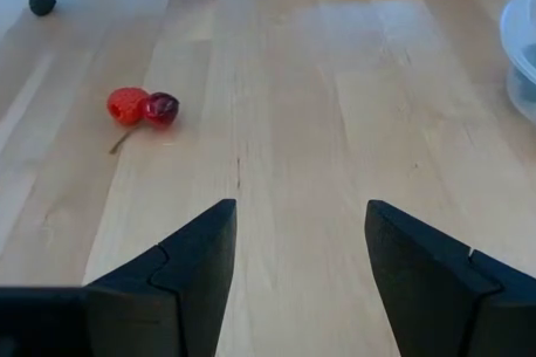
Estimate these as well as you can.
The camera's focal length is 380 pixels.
Query: Planning a pinch grasp: is the red raspberry at 126,98 narrower than the 0.0094 meters finger gap? Yes or no?
Result: no
Query: What is the distance between the camera and the red raspberry at 126,98? Report lengths in m. Reply in plain English.
Result: Depth: 0.240 meters.
